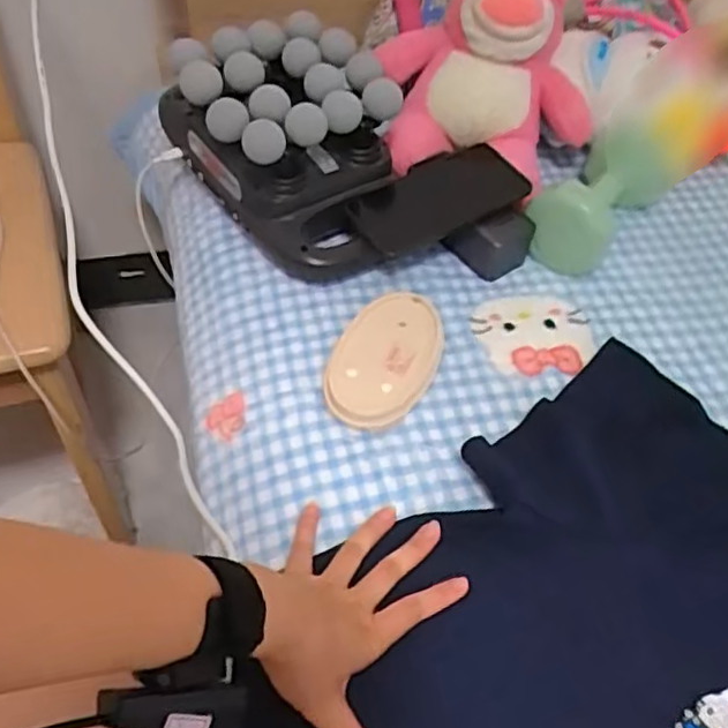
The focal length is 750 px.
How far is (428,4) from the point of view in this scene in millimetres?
794

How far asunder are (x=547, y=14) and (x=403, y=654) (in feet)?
1.878

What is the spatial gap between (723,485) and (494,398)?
0.582 feet

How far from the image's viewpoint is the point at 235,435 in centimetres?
57.4

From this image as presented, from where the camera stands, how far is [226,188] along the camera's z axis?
669mm

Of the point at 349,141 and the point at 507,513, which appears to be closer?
the point at 507,513

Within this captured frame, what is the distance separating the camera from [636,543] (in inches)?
20.29

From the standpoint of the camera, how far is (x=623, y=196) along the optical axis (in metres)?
0.737

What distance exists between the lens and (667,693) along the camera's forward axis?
460 millimetres

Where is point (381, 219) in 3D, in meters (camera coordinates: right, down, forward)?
(0.016, -0.133, 0.690)

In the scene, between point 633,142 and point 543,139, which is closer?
point 633,142

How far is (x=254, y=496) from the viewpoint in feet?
1.779

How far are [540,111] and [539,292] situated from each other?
0.201 m

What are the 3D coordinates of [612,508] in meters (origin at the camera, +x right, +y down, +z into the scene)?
(0.177, 0.103, 0.531)

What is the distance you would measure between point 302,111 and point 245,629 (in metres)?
0.417

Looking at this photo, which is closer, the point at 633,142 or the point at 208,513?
the point at 208,513

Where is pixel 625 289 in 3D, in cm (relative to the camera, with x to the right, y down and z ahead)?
(24.3, -6.9, 69.0)

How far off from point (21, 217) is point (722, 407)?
84.9cm

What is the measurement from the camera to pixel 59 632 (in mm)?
302

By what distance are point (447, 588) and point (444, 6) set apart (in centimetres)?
61.0

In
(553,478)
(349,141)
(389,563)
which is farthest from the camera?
(349,141)

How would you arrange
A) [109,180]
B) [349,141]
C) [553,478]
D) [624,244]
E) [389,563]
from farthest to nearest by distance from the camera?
1. [109,180]
2. [624,244]
3. [349,141]
4. [553,478]
5. [389,563]

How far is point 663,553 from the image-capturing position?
512 millimetres
